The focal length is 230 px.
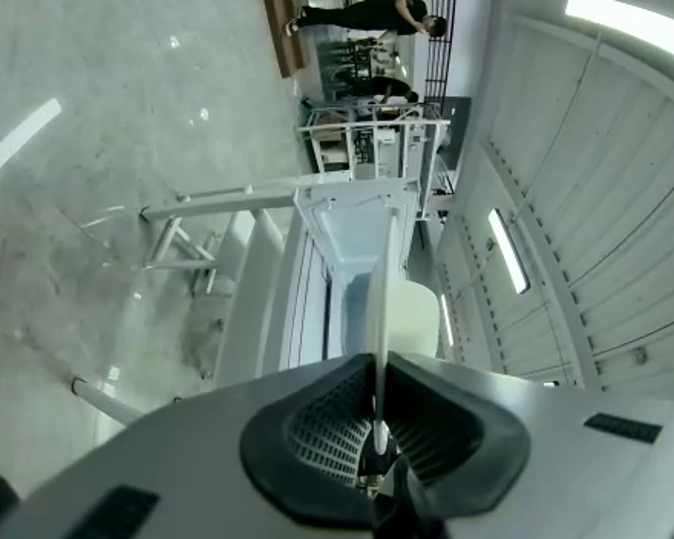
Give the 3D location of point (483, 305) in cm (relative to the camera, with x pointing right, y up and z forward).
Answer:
(246.1, -67.7, 348.5)

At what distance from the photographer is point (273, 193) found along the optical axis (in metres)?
0.718

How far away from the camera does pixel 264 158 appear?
185.8 centimetres

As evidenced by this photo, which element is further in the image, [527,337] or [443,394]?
[527,337]

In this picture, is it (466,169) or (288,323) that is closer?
(288,323)

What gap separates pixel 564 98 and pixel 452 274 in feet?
11.035

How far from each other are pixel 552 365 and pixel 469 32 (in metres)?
5.249

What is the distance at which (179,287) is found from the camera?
1.059 m

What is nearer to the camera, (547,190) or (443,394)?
(443,394)

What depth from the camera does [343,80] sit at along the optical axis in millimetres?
2887

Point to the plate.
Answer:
(385, 299)

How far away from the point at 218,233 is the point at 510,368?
392.9cm

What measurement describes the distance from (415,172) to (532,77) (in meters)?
2.091

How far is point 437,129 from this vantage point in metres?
2.434

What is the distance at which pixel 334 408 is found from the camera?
0.267ft

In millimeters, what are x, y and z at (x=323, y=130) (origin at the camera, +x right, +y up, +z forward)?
(-209, 1733, 2631)

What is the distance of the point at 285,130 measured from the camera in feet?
7.312

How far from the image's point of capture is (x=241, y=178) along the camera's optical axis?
1.553 m
